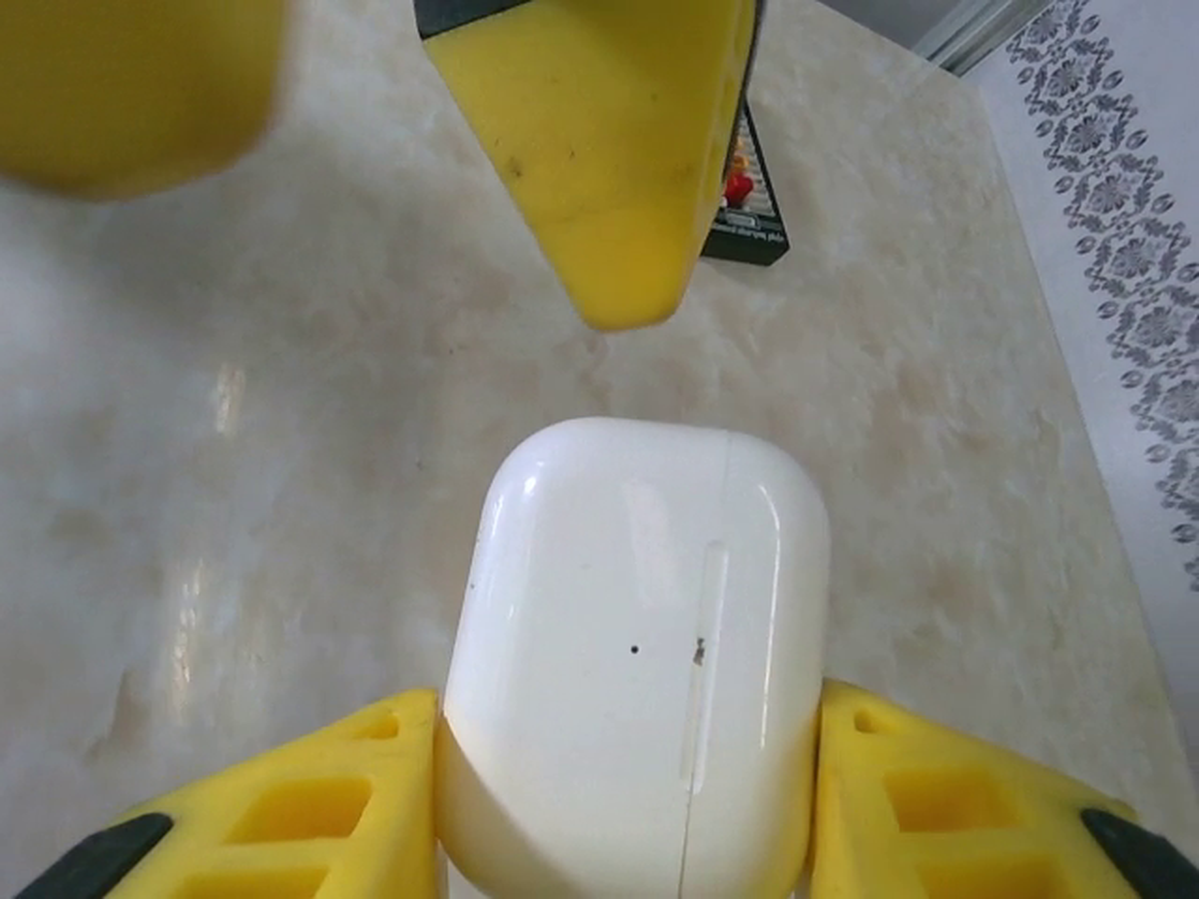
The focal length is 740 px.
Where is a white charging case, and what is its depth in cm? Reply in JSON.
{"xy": [626, 738], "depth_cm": 7.7}
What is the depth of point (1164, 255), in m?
0.544
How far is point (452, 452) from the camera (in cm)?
30.6
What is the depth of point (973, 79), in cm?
69.9
